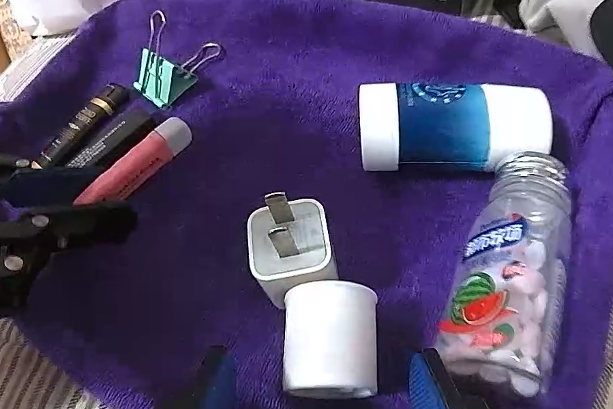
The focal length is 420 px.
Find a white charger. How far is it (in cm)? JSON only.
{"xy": [289, 249], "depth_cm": 13.0}
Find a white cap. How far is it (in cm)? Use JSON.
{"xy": [380, 141], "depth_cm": 15.1}
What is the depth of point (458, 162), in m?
0.15
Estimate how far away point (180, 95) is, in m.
0.22
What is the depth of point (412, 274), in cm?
15.2
